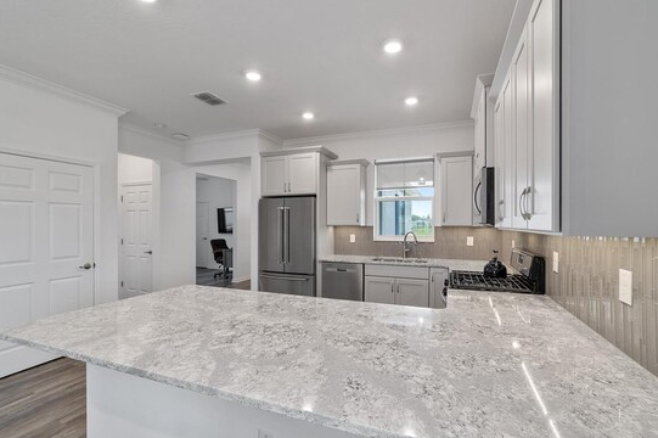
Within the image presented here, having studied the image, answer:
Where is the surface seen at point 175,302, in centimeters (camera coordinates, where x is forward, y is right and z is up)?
(188, -93, -51)

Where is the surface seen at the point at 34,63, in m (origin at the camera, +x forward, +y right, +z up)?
(2.68, -2.50, 1.32)

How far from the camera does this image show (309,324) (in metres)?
1.47

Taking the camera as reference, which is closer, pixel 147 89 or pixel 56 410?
pixel 56 410

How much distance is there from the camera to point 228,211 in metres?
8.76

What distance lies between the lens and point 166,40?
7.50 feet

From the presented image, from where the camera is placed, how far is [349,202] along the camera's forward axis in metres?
4.28

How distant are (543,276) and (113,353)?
8.44 feet

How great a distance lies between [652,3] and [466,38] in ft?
5.10

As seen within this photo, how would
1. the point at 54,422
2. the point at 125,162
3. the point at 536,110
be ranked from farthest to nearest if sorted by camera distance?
1. the point at 125,162
2. the point at 54,422
3. the point at 536,110

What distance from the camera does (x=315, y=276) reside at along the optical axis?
400 centimetres

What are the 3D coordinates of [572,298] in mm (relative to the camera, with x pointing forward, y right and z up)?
(1650, 1353, -442)

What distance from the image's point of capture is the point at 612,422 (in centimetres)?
74

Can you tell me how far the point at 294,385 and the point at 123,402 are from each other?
118 cm

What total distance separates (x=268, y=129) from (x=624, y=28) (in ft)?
13.1

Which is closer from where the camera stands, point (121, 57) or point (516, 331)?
point (516, 331)

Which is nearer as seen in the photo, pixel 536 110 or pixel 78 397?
pixel 536 110

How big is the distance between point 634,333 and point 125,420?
7.36 feet

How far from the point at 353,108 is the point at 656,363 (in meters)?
3.22

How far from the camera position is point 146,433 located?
1475mm

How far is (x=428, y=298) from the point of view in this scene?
3548 millimetres

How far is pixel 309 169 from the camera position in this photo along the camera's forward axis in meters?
4.13

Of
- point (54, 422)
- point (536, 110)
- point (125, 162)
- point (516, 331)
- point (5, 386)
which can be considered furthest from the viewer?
point (125, 162)
